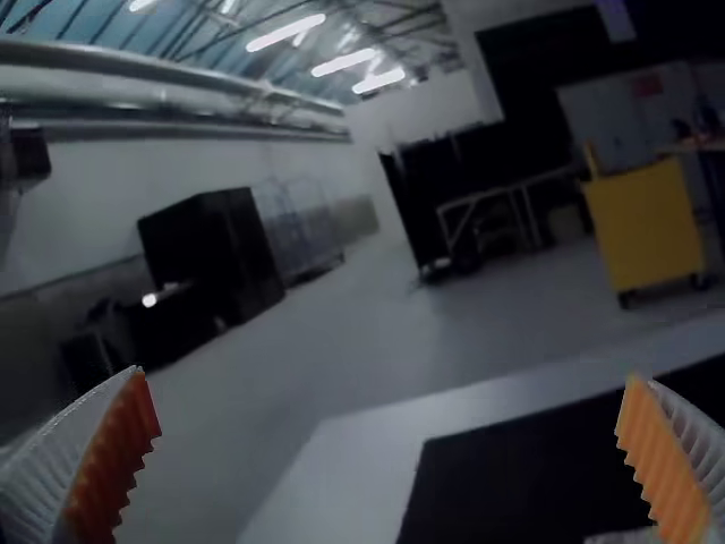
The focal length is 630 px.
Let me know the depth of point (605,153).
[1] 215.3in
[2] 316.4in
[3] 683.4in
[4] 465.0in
1
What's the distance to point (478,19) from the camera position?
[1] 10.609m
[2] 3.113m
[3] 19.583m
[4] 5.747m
4
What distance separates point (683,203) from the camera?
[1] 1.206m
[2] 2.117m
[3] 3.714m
3
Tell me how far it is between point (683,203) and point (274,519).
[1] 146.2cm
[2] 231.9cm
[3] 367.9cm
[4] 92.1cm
3
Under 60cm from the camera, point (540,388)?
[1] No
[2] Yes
1
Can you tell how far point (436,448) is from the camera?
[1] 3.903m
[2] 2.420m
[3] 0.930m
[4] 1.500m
3
